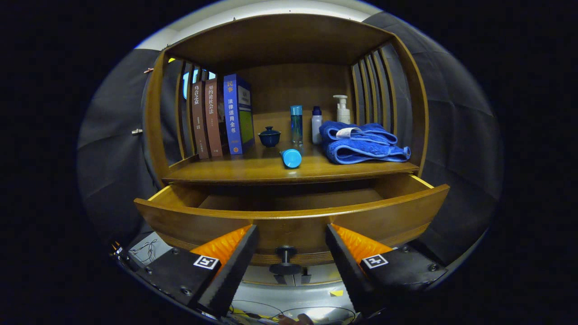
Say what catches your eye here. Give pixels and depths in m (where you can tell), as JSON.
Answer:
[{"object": "countertop", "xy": [253, 169], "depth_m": 0.254}, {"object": "tall blue bottle", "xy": [296, 124], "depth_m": 0.420}, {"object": "wooden drawer", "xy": [293, 221], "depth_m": 0.136}, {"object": "light blue bottle", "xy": [291, 158], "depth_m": 0.239}, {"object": "white bottle", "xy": [317, 125]}, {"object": "small dark blue lidded cup", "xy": [269, 136], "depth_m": 0.407}]

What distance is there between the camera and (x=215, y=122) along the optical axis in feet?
1.12

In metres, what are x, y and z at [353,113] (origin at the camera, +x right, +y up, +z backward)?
(0.229, 0.235, -0.486)

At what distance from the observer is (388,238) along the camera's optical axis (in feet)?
0.50

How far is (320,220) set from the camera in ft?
0.45

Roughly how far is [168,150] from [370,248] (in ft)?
4.09

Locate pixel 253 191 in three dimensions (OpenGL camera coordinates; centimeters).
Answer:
(-10.2, -6.7, -37.0)

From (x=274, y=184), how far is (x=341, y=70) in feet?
1.79

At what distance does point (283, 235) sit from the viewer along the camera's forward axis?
14.3 cm

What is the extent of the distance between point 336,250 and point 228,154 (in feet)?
1.25

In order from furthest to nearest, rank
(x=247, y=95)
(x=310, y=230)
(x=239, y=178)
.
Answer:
(x=247, y=95), (x=239, y=178), (x=310, y=230)

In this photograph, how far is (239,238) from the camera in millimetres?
111

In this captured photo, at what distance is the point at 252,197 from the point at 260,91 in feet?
1.37

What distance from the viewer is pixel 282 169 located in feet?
0.80

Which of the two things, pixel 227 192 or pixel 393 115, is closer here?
pixel 393 115

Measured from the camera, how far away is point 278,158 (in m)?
0.31

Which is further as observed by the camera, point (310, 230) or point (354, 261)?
point (310, 230)

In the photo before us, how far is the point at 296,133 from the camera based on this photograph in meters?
0.43
